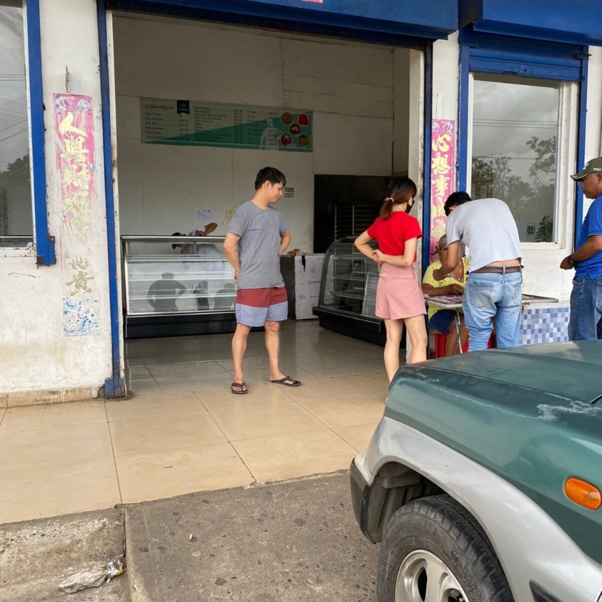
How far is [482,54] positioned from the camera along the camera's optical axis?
5586 millimetres

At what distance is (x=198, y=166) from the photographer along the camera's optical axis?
9.98 meters

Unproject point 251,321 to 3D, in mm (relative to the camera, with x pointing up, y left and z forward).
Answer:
(-174, 427, 4961)

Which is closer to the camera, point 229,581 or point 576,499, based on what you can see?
point 576,499

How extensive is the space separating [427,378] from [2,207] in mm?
4084

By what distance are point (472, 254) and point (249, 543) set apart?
2630 mm

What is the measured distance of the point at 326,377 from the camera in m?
5.72

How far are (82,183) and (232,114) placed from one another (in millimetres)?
5985

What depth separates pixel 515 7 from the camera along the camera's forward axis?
17.1 ft

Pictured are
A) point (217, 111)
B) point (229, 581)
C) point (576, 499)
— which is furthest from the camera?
point (217, 111)

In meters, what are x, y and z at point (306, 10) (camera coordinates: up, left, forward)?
(2.36, -0.04, 4.72)

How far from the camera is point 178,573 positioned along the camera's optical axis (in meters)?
2.48

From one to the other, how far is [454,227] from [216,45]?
699 cm

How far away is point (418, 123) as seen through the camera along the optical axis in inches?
218

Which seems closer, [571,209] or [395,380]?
[395,380]

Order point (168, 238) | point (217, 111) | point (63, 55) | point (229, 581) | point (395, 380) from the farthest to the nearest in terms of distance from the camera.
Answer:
1. point (217, 111)
2. point (168, 238)
3. point (63, 55)
4. point (229, 581)
5. point (395, 380)

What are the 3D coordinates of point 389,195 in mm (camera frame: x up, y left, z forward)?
(852, -710, 4684)

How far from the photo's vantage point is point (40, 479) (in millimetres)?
3320

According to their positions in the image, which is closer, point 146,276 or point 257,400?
point 257,400

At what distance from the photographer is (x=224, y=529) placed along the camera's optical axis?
2816 mm

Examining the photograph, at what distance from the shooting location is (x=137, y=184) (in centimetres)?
961

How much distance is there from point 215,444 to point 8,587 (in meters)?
1.57

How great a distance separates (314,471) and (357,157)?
858cm
